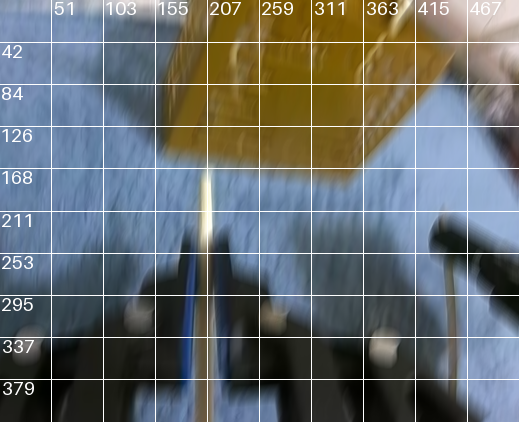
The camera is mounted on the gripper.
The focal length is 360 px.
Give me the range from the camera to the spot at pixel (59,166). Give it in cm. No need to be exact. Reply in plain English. Maybe 18 cm.
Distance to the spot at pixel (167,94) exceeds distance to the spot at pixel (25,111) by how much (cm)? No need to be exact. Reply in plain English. Something like 4 cm.
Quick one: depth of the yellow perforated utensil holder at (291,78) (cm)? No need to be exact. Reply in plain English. 18 cm, roughly.
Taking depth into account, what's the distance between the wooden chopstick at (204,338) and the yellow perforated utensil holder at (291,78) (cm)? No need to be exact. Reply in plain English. About 14 cm, straight-line.
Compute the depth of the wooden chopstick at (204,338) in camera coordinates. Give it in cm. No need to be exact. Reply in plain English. Somewhere near 11 cm.
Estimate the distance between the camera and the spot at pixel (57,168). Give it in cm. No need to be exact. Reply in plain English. It's 18 cm away.
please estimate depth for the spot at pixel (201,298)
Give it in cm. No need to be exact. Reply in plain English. 11 cm.
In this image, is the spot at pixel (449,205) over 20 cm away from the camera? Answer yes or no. yes
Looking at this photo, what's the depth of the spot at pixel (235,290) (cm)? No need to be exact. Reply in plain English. I'd estimate 9 cm.
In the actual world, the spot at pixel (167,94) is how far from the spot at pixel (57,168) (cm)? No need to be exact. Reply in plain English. The distance is about 9 cm.
